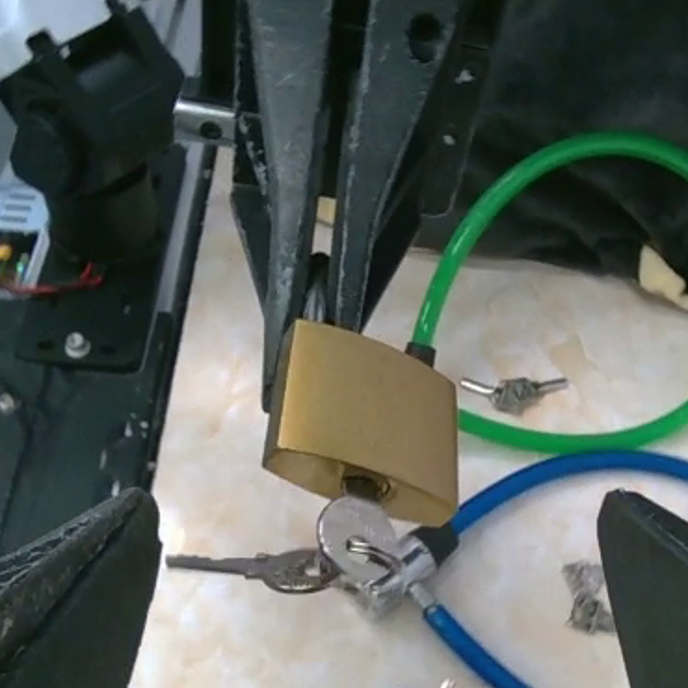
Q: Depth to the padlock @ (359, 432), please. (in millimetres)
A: I'd estimate 142 millimetres.
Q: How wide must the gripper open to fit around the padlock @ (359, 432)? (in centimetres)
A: Looks like 3.6 centimetres.
